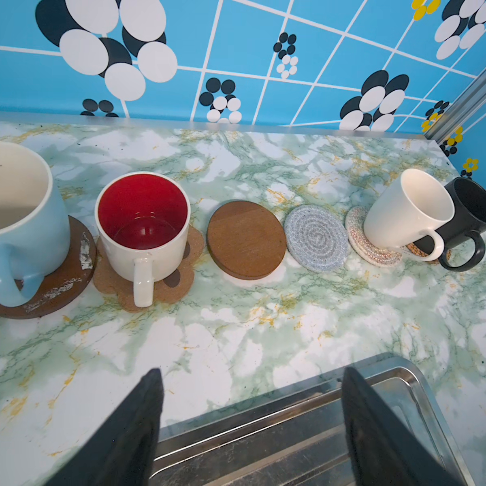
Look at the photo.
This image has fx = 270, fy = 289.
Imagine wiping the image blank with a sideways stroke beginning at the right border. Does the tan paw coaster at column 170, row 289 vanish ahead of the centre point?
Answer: No.
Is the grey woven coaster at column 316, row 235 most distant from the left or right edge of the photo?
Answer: Left.
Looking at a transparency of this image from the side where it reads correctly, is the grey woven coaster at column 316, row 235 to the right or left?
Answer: Right.
